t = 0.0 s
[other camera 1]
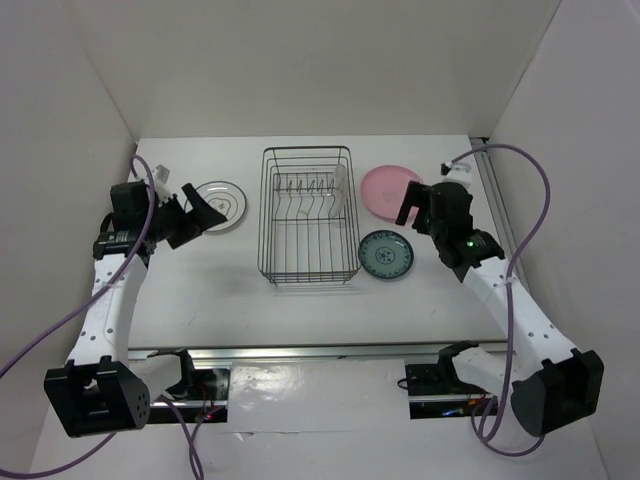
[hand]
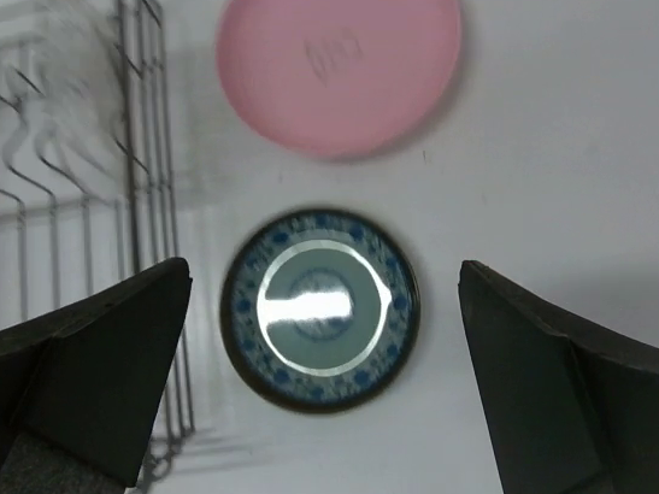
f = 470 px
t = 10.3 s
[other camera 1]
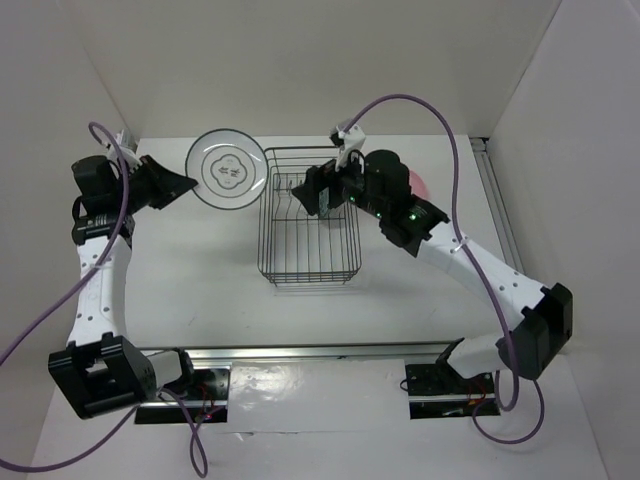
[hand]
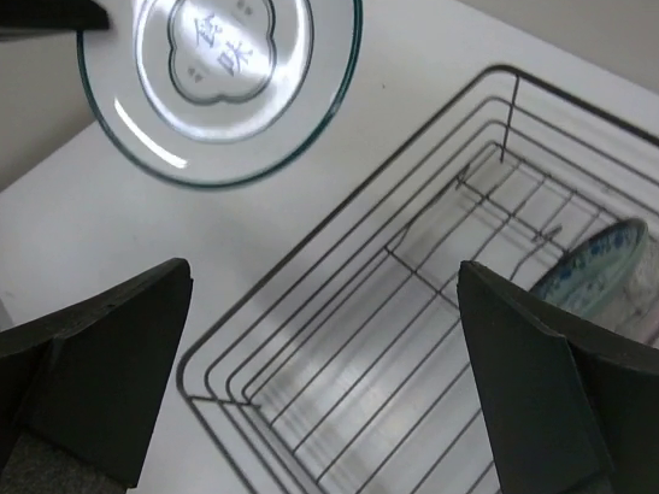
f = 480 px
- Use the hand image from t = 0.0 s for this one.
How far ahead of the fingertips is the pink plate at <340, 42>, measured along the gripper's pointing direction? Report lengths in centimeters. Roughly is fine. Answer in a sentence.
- Along the gripper's pointing direction, the pink plate at <340, 42> lies ahead of the fingertips by 28 centimeters.
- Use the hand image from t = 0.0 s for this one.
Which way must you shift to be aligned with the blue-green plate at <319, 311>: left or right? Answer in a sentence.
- Measured against the claw, the blue-green plate at <319, 311> lies left.
